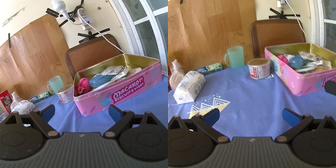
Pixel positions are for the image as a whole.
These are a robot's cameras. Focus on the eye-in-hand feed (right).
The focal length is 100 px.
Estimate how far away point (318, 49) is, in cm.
44.2
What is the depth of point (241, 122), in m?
0.22
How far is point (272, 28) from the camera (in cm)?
49.2
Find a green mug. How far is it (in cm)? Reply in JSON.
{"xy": [235, 56], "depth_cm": 46.6}
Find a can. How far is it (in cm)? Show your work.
Location: (259, 70)
Edge pixels: (248, 70), (270, 67)
Size in the image = √((270 - 248)² + (70 - 67)²) = 22 px
Physical size ≈ 7.9 cm
Depth = focal length × physical size / size in the image = 100 × 7.9 / 22 = 35.9 cm
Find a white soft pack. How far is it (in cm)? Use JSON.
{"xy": [189, 86], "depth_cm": 31.4}
